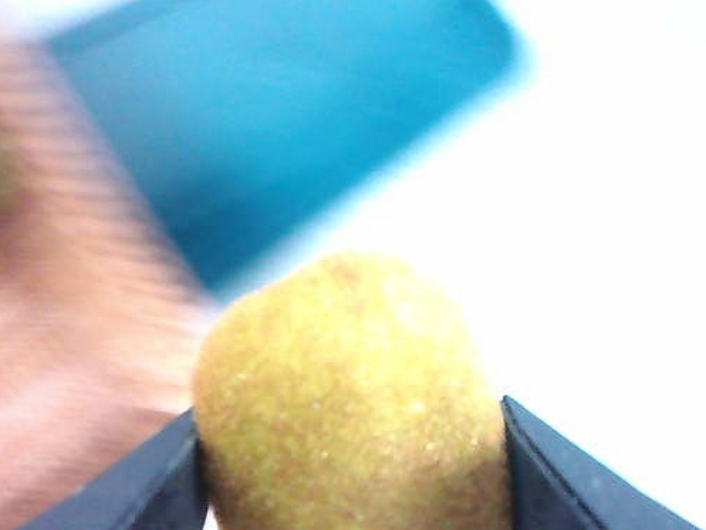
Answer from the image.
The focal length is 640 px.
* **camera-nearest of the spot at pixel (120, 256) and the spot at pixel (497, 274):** the spot at pixel (120, 256)
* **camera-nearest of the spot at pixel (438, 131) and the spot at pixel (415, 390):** the spot at pixel (415, 390)
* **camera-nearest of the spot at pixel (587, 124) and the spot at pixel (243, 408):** the spot at pixel (243, 408)
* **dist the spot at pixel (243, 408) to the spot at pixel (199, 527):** 21 mm
